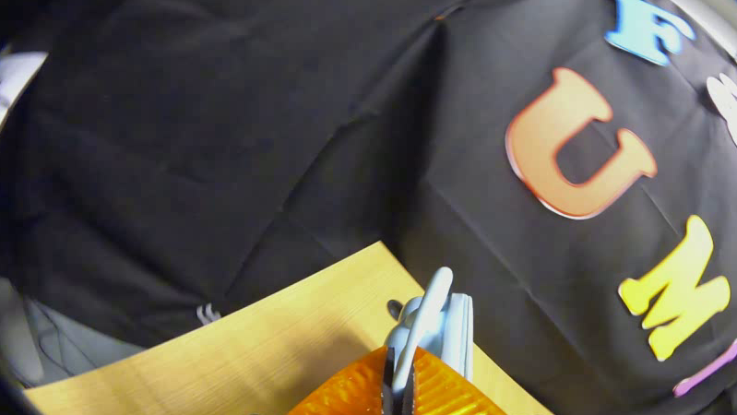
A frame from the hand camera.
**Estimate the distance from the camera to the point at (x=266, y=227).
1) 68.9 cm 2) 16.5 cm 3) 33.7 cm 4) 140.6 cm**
1) 68.9 cm

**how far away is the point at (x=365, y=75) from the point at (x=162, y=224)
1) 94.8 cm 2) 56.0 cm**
2) 56.0 cm

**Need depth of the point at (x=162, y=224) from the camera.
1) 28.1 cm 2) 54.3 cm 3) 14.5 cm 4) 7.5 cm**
2) 54.3 cm

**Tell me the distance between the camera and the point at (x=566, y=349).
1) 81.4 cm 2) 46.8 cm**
2) 46.8 cm

